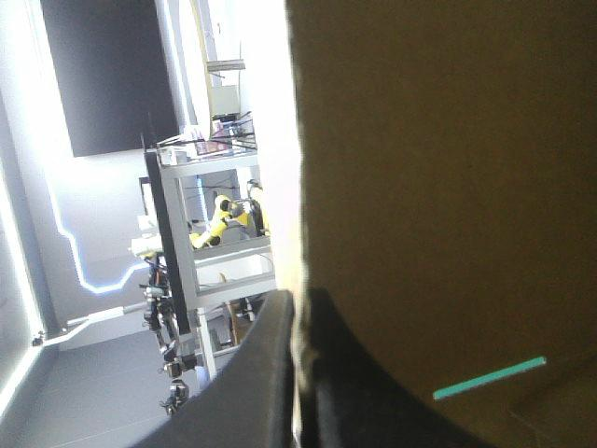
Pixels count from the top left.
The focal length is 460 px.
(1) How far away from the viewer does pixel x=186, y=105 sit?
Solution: 5.24 m from the camera.
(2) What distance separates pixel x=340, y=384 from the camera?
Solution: Estimated at 0.07 m.
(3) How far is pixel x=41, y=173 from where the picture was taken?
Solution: Looks like 4.89 m.
